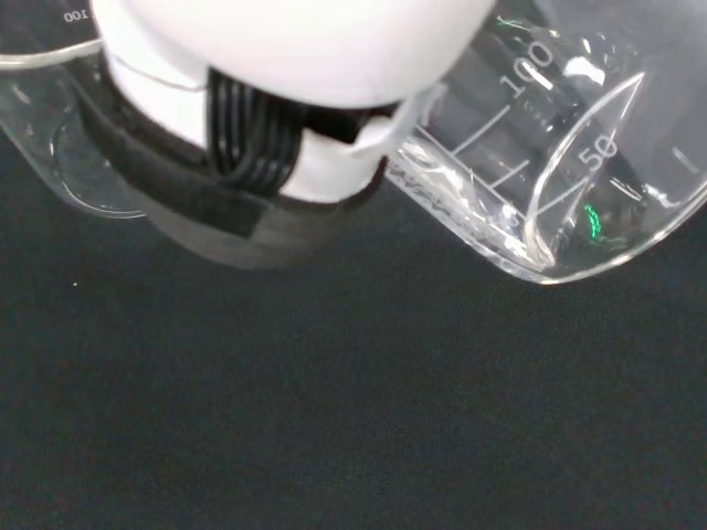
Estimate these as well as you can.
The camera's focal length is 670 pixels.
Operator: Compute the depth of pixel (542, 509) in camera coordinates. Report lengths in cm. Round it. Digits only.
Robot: 23
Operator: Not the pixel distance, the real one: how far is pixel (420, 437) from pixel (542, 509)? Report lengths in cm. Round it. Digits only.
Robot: 5
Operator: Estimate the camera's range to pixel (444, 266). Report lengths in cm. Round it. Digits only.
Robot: 26
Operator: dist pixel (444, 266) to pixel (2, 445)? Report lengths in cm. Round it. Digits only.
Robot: 16
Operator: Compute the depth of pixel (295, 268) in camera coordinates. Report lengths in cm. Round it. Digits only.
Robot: 25
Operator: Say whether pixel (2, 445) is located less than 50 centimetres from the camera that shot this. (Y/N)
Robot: Y
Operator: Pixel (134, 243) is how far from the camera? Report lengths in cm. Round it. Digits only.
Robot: 25
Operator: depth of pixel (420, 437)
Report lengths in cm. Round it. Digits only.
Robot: 23
